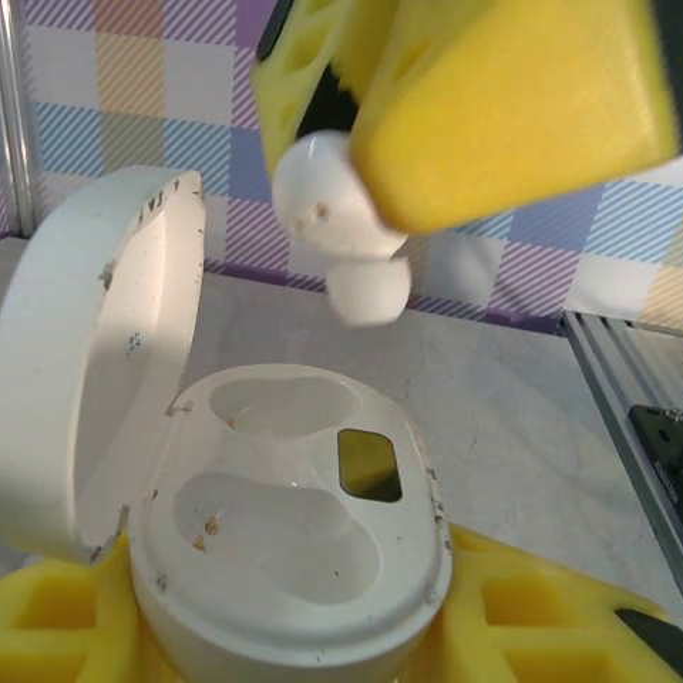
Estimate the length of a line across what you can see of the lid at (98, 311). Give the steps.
True size: about 4.9 cm
Opposite edges: (38, 554), (135, 166)
Size in the image = sqrt((135 - 38)^2 + (554 - 166)^2) = 400 px
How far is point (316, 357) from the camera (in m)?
0.535
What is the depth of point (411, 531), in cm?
6.8
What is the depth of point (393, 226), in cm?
7.2
